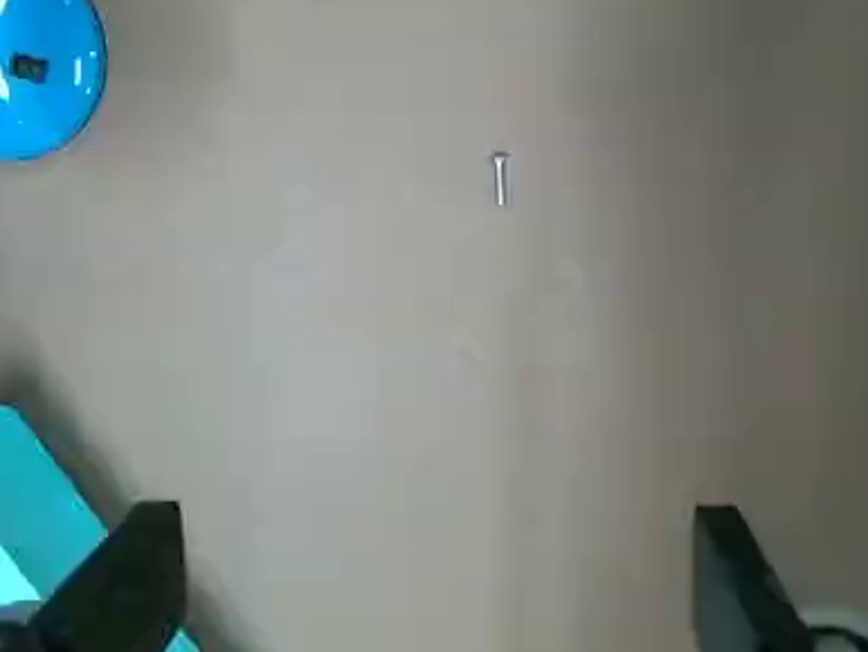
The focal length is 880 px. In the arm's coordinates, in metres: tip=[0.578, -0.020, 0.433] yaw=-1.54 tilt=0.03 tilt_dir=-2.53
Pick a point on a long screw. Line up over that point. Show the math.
Long screw: pixel (500, 176)
Going straight down, the gripper lands at: (478, 213)
Gap right in the image ~ 0.015 m
Gap up in the image ~ 0.025 m
Image right, in the arm's axes = (cos(yaw), sin(yaw)) = (cos(-1.54), sin(-1.54)) = (0.031, -1.000)
Image up, in the arm's axes = (-sin(yaw), cos(yaw)) = (1.000, 0.031)
Move = gap right * image right + gap up * image up = 0.015 * (0.031, -1.000) + 0.025 * (1.000, 0.031) = (0.025, -0.014) m
New position = tip + move = (0.578, -0.020) + (0.025, -0.014) = (0.603, -0.034) m
Distance to move = sqrt(0.025**2 + (-0.014)**2) = 0.029 m
Lined up already (within 0.02 m)? 0.029 >= 0.02, so no
